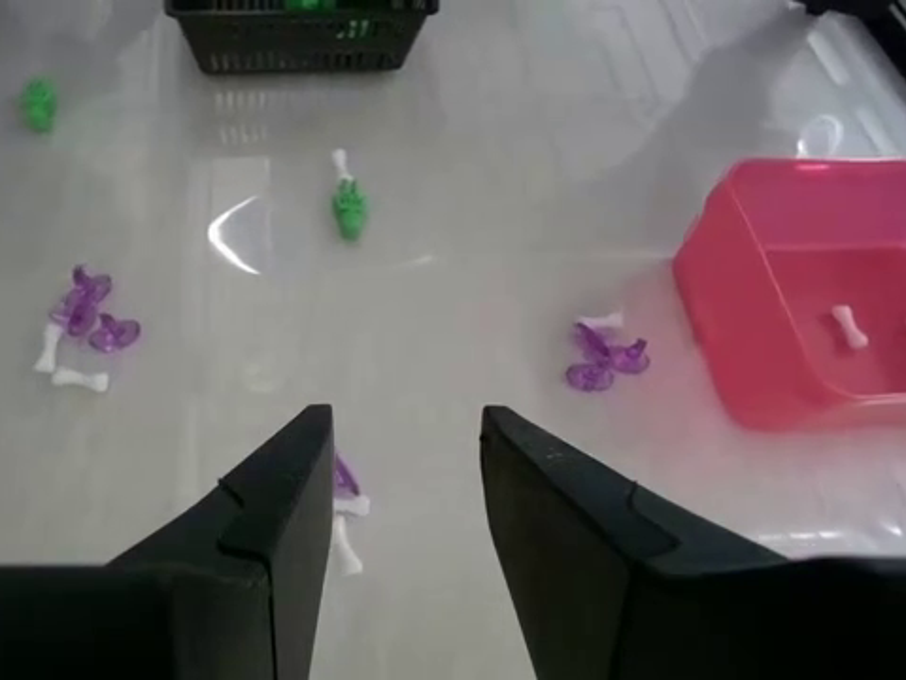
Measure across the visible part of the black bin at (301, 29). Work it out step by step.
Real span ≈ 13.7 cm
Edges: (185, 37), (416, 37)
Span in pixels = 416 - 185 = 231 px
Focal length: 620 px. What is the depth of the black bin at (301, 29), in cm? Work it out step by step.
Distance = focal length × real span / span in pixels = 620 × 13.7 / 231 = 36.8 cm
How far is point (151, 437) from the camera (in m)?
0.28
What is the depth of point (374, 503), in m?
0.27
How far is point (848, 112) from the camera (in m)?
0.42
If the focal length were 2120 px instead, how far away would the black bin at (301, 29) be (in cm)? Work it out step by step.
Distance = focal length × real span / span in pixels = 2120 × 13.7 / 231 = 125.7 cm
